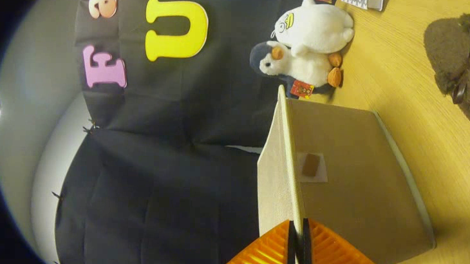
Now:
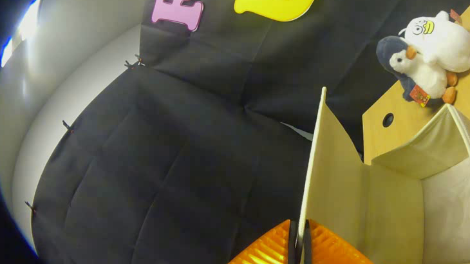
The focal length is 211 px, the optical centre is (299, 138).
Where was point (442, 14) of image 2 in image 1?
[306, 0]
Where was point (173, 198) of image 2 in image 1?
[157, 235]
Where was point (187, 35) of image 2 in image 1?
[121, 91]
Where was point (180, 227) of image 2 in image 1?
[170, 258]
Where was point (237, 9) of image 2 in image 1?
[150, 57]
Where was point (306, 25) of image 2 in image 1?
[210, 53]
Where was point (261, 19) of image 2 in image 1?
[172, 60]
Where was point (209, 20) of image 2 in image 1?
[133, 73]
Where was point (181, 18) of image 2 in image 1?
[111, 77]
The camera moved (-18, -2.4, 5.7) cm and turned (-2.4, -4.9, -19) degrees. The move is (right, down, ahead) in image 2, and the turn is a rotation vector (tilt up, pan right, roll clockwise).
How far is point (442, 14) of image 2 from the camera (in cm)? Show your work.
Match in image 1: (306, 0)
Lens distortion: too large to triangulate
Depth ≈ 34.7 cm
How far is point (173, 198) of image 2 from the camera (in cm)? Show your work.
Match in image 1: (157, 235)
Lens distortion: too large to triangulate
Depth ≈ 61.6 cm
